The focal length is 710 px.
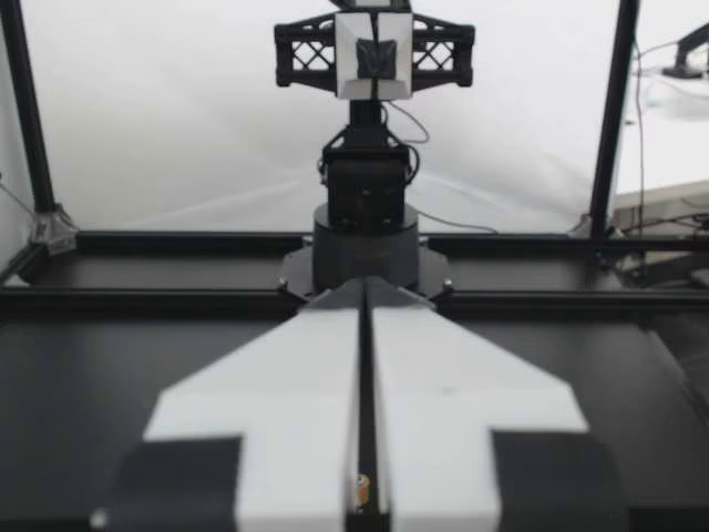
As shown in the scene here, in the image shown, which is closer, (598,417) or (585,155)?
(598,417)

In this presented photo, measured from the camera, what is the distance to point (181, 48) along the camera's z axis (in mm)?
920

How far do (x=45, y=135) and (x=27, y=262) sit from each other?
187 millimetres

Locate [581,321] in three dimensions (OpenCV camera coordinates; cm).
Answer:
(22.0, 6.4, 75.9)

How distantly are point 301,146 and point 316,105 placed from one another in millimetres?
61

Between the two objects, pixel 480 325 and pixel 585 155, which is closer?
pixel 480 325

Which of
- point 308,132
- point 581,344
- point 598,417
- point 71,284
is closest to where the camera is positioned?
point 598,417

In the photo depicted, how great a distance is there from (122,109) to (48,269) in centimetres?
23.4

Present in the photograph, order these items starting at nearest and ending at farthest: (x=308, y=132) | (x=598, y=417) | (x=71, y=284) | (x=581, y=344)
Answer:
1. (x=598, y=417)
2. (x=581, y=344)
3. (x=71, y=284)
4. (x=308, y=132)

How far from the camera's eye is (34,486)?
0.541m

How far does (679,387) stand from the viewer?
655mm

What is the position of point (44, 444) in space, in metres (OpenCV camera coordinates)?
(-0.274, 0.151, 0.583)

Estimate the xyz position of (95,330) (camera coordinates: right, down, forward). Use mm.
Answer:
(-296, 73, 744)

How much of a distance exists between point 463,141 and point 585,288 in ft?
0.879

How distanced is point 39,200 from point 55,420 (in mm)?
438

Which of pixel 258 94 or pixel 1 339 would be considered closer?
pixel 1 339

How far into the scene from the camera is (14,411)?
623mm

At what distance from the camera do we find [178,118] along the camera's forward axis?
0.958m

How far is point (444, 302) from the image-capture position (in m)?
0.794

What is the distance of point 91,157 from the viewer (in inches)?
38.13

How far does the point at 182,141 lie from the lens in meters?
0.972

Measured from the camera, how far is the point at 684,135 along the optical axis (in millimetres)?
1314

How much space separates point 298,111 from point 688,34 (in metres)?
1.192
